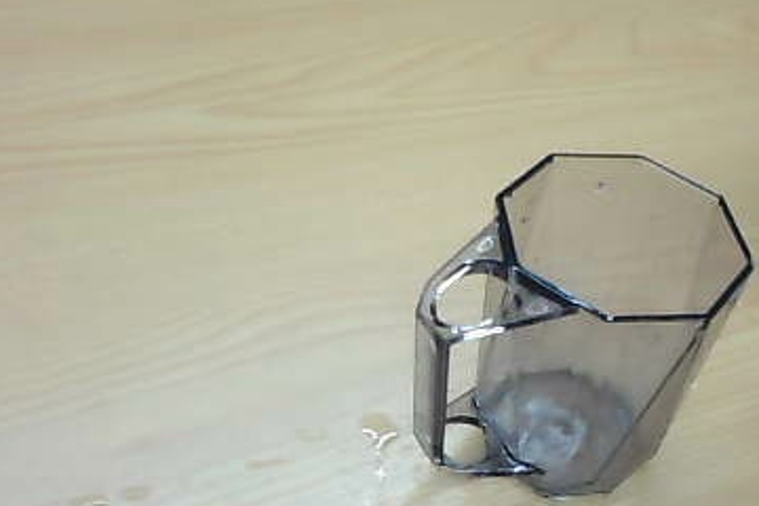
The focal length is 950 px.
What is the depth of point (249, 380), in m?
0.369
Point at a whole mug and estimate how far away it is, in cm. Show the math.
Position in the image: (612, 264)
Edges: (485, 472), (650, 161)
Apparent span = √((650 - 485)² + (472 - 161)²) = 352 px
Physical span ≈ 12.8 cm
Depth = focal length × physical span / apparent span = 950 × 12.8 / 352 = 34.5 cm
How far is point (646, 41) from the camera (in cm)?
61.4
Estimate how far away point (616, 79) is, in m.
0.575
